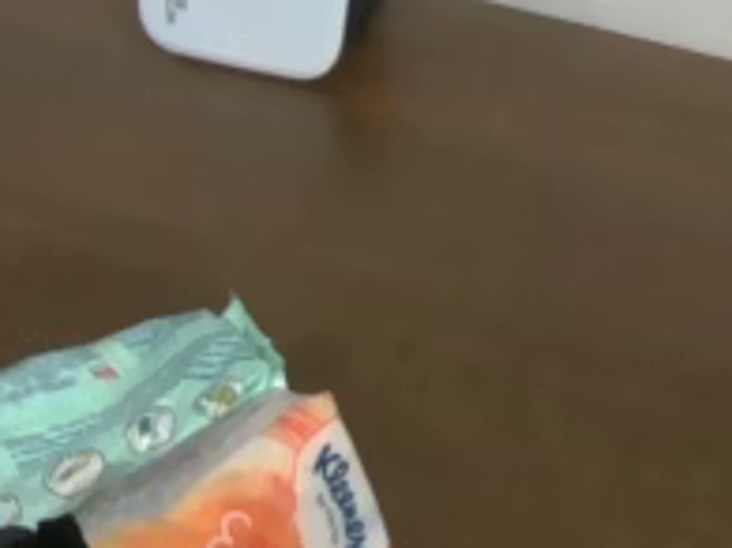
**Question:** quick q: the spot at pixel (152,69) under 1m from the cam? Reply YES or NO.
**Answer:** YES.

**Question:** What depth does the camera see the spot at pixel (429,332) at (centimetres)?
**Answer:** About 40.8cm.

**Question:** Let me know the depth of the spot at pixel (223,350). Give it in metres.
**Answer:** About 0.329m.

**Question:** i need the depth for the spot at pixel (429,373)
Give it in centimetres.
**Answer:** About 39.2cm.

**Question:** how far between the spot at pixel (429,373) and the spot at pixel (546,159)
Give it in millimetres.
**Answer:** About 150mm.

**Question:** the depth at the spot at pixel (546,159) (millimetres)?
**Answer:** About 508mm.

